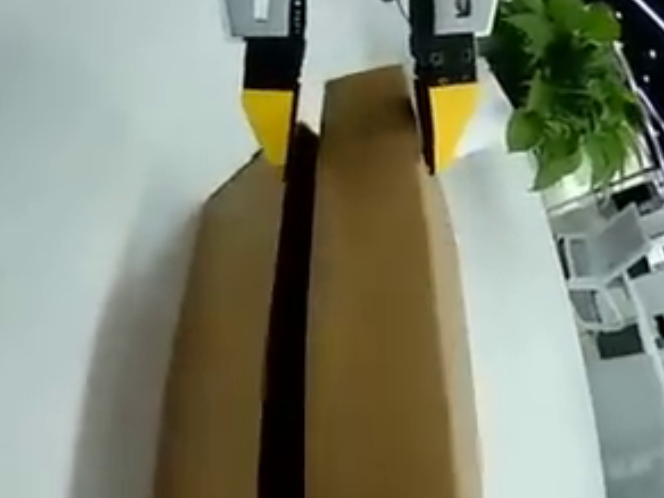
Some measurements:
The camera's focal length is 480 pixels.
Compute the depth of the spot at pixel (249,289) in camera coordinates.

19.4 centimetres.

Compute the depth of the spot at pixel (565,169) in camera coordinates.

63.3 centimetres.

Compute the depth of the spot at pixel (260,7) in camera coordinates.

16.8 centimetres.

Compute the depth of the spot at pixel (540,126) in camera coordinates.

61.0 centimetres.

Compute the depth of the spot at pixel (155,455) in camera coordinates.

21.3 centimetres.

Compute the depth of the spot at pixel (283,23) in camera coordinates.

17.2 centimetres.

